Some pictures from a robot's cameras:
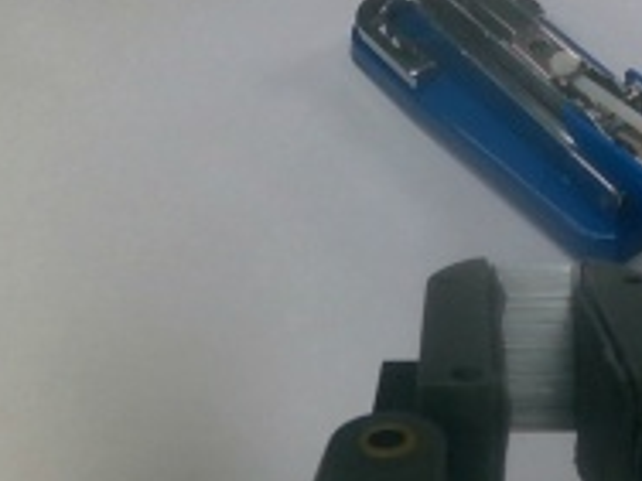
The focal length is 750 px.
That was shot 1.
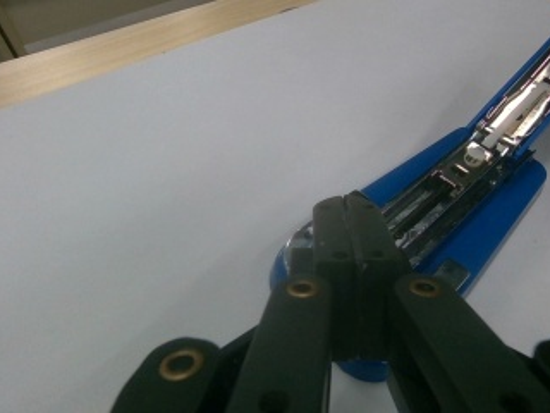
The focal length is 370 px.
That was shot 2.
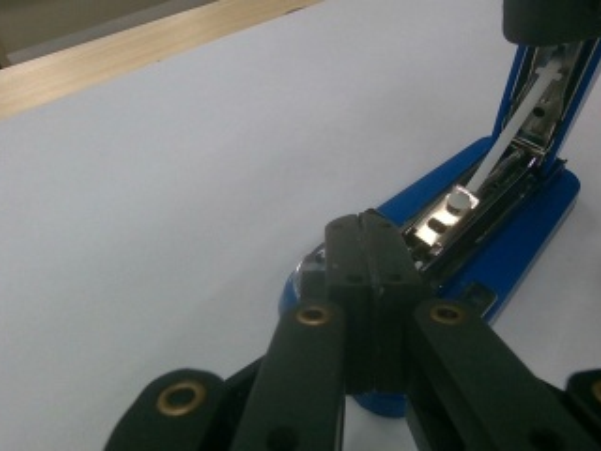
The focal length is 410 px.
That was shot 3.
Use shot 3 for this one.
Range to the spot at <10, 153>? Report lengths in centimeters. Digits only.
19.2
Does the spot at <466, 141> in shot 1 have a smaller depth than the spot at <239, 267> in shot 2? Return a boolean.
false
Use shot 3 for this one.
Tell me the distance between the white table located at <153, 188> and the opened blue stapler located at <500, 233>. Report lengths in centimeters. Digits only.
14.0
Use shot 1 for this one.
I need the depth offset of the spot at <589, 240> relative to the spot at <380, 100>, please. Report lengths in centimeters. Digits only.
-6.5
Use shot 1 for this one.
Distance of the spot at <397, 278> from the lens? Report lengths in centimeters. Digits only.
20.5
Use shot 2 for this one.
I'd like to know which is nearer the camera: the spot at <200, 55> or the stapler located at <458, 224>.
stapler located at <458, 224>
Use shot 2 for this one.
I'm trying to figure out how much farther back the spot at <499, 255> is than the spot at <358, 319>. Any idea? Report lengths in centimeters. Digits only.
6.4
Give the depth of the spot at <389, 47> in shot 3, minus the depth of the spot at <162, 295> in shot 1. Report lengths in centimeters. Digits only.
4.0
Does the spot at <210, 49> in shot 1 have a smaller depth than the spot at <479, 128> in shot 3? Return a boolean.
false
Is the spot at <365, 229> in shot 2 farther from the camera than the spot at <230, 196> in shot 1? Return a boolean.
false
